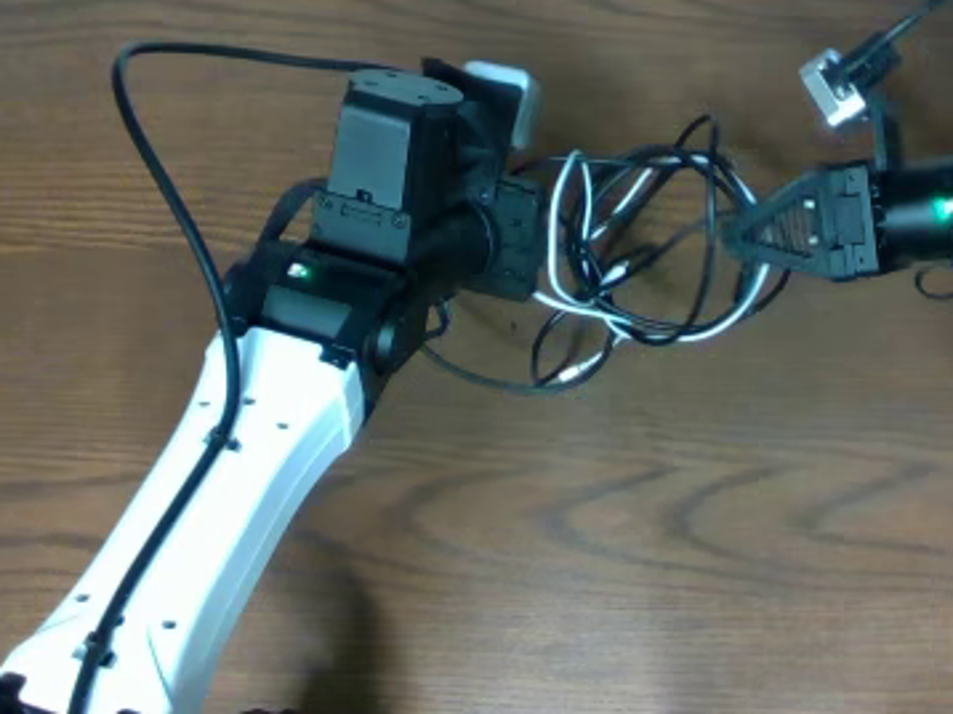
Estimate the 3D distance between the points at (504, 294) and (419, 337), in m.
0.121
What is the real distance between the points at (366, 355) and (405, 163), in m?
0.095
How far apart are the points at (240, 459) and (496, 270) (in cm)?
25.1
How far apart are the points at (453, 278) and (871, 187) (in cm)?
22.8
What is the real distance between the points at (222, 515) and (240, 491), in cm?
1.2
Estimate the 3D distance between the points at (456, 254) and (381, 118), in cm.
10.9
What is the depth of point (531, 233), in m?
0.688
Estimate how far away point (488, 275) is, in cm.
70.8
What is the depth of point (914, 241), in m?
0.669
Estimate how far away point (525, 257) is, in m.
0.694
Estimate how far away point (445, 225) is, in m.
0.649
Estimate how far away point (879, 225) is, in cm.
64.8
